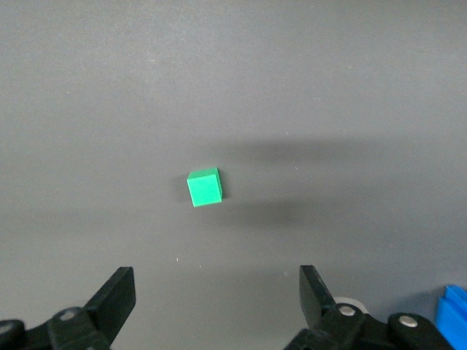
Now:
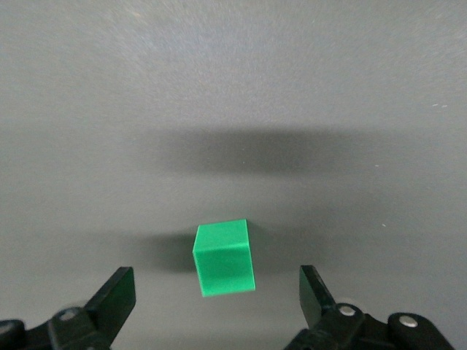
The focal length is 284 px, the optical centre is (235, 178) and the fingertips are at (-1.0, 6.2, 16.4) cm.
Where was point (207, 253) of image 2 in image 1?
[196, 180]
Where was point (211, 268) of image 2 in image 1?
[199, 190]
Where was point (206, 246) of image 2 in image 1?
[196, 177]
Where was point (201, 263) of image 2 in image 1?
[192, 186]
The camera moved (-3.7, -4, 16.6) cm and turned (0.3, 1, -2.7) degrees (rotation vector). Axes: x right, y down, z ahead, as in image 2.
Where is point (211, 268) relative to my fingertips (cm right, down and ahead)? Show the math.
Same point in image 1: (199, 190)
Lens distortion: small
Corrected for the turn = (199, 190) rotated by (-0.3, -1, 2.7) degrees = (193, 190)
Shift in y = 190 - 268 = -78 px
Pixels from centre = 190 - 178 = 12 px
Depth = (focal length * move down - pixels from centre * move ahead) / shift = (284 * (-4) - 12 * 16.6) / (-78) = (-1136 - 199.2) / (-78) = -1335.2 / (-78) = 17.1 cm
Right of the camera = (x - centre x) * depth / focal length = (211 - 235) * 17.1 / 284 = -1.4 cm
Down from the camera = (y - centre y) * depth / focal length = (268 - 178) * 17.1 / 284 = 5.4 cm
From the fingertips = (right, down, depth) - fingertips = (-1.4, 5.4, 17.1) - (-1.0, 6.2, 16.4) = (-0.4, -0.8, 0.7) cm
Would closing now pinch that exact spot? maybe
